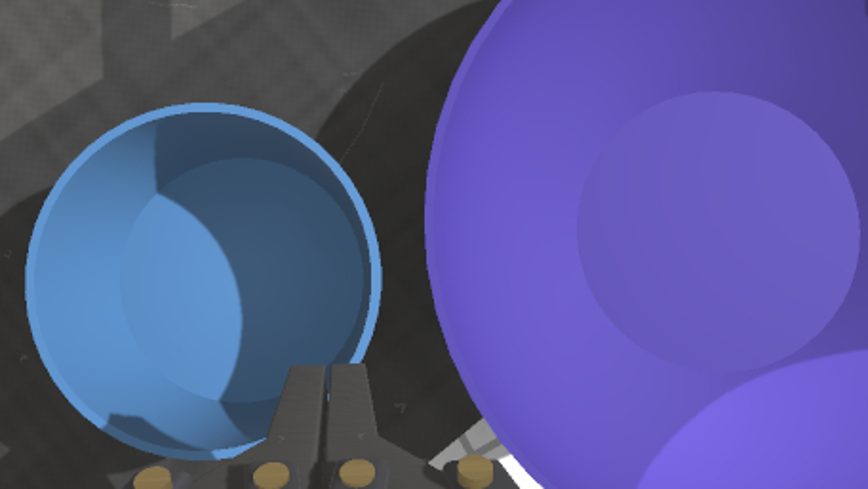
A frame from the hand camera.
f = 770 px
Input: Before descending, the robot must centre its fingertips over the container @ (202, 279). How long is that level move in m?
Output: Approx. 0.040 meters
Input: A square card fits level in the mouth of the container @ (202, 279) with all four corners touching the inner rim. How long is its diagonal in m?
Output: Approx. 0.074 meters
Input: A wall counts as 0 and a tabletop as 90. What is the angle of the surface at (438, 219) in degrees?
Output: Approx. 25 degrees
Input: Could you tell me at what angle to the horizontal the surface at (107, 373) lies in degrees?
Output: Approx. 84 degrees
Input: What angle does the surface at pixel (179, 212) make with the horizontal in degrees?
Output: Approx. 0 degrees
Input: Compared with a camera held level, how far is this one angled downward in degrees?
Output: Approx. 87 degrees
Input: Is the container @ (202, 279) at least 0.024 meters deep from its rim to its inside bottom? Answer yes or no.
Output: Yes
